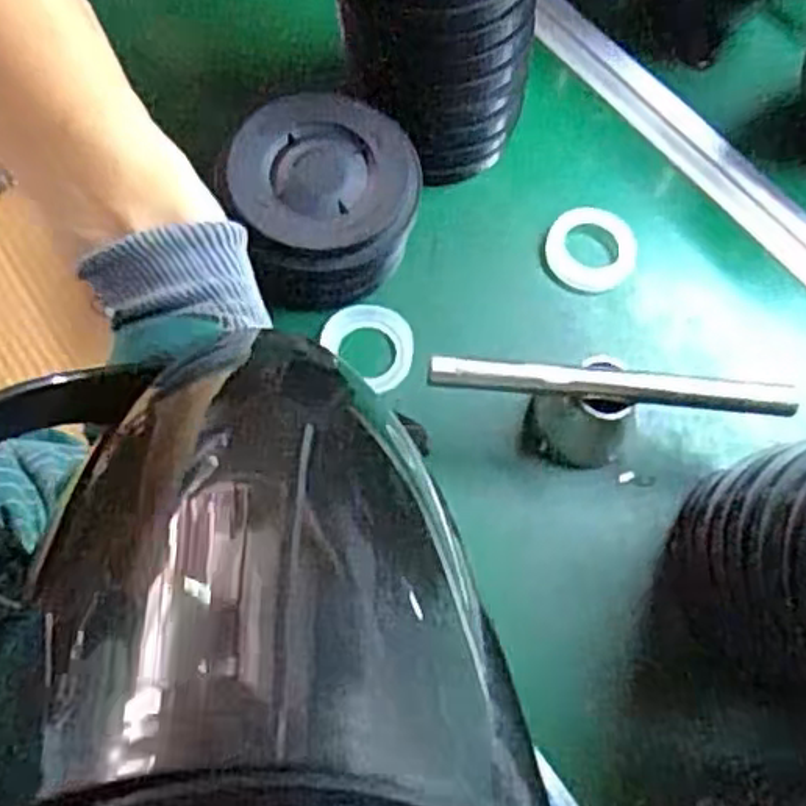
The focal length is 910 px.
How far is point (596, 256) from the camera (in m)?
0.599
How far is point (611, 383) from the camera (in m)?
0.495
